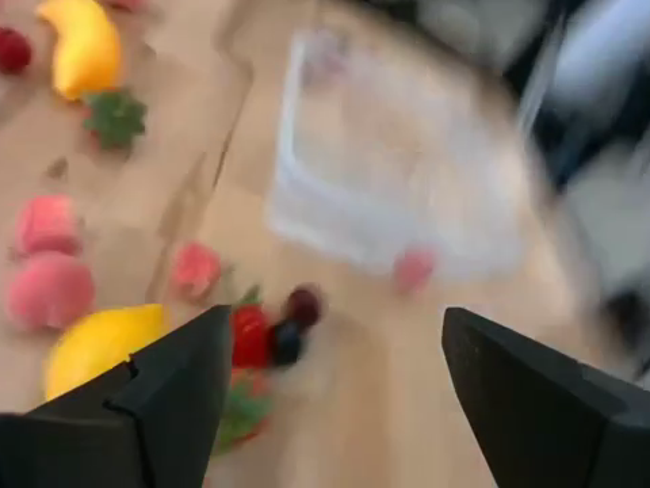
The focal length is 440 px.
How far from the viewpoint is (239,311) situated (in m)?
0.202

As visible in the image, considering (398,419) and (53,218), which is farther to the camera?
(398,419)

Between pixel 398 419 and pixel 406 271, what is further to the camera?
pixel 406 271

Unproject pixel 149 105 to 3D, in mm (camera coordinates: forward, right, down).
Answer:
(285, -117, -92)

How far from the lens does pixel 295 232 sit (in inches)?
10.83

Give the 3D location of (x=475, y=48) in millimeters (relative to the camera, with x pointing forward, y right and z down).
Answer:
(606, 203, -265)

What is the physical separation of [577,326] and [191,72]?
0.349 m

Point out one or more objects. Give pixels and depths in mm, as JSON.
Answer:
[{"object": "lemon", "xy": [107, 350], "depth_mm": 155}]

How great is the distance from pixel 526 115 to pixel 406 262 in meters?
0.350

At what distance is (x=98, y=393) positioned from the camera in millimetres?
61

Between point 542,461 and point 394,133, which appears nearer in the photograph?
point 542,461

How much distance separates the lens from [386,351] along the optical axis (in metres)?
0.252

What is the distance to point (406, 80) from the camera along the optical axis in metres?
0.462

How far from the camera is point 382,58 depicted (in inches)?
18.46

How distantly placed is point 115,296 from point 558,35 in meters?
0.657

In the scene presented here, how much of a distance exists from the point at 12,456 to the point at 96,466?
0.046ft

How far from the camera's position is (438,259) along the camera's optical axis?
317mm

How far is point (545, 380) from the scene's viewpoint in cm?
7.1
